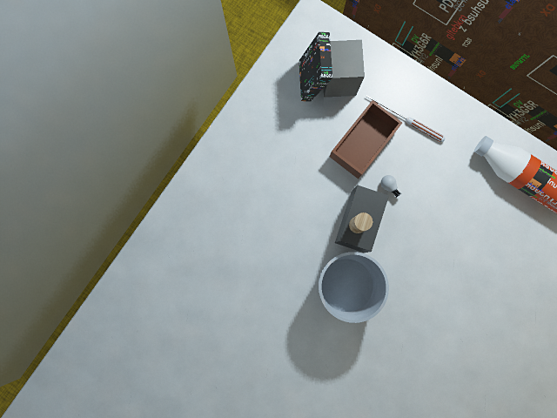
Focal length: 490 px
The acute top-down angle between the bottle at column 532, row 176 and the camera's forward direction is 56 degrees.
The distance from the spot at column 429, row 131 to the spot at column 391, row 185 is 114 mm.
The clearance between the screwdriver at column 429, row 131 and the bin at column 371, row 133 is 11 mm.
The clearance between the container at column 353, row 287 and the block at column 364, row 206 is 8 mm.
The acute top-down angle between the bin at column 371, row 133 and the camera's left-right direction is 52 degrees.
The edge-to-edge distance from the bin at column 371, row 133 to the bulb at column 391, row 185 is 29 mm.
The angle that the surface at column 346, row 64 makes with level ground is 0 degrees.
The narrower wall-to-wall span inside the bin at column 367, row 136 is 51 mm.
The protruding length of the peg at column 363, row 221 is 53 mm.
